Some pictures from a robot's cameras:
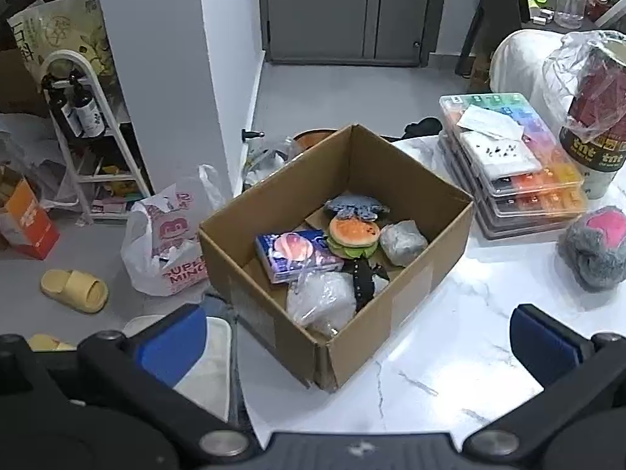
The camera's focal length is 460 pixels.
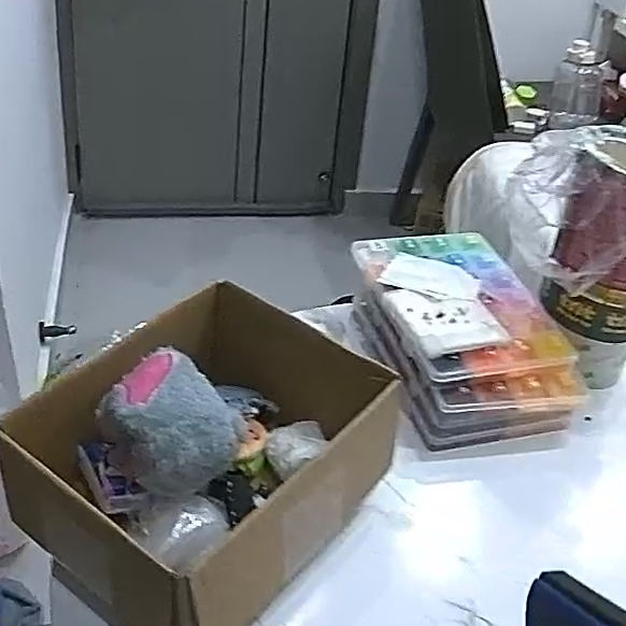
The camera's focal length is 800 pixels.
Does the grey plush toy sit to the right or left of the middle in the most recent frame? left
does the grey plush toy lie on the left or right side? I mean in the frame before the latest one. right
